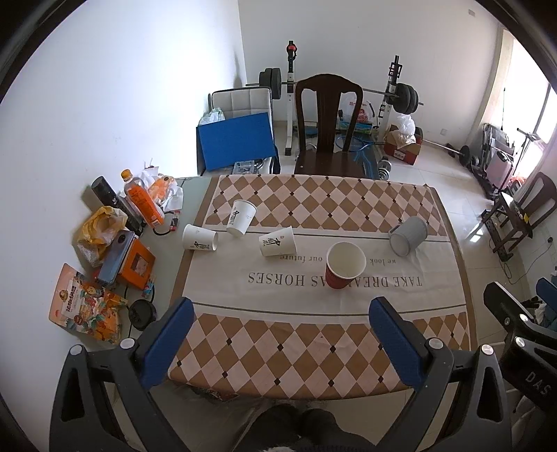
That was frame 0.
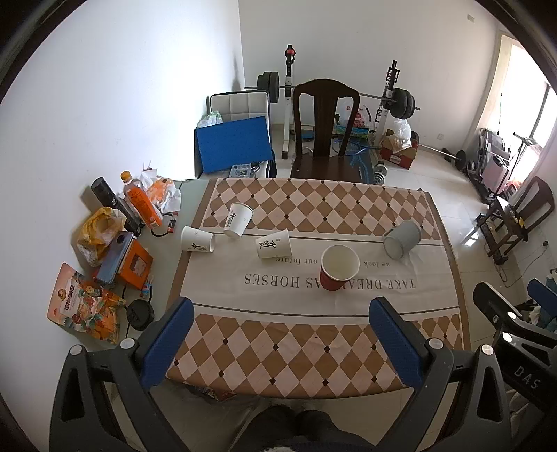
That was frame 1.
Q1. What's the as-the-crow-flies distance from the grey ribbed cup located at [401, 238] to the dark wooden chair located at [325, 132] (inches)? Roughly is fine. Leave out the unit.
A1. 39

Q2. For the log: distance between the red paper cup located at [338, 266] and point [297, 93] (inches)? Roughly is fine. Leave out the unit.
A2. 43

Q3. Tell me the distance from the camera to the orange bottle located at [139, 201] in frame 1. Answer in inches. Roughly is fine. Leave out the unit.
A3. 21

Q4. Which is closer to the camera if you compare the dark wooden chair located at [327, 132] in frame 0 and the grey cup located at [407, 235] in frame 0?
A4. grey cup

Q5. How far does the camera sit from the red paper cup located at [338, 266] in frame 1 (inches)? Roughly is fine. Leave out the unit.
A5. 20

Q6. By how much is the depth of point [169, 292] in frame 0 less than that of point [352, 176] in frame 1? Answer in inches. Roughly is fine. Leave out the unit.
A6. 30

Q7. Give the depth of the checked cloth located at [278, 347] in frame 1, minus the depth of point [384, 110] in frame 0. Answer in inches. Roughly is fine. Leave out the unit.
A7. -52

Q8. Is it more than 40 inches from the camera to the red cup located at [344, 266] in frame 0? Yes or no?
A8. no

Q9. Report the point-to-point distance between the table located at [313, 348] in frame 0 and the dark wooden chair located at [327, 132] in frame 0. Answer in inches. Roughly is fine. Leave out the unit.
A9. 49

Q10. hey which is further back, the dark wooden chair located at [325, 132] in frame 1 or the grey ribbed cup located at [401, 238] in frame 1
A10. dark wooden chair

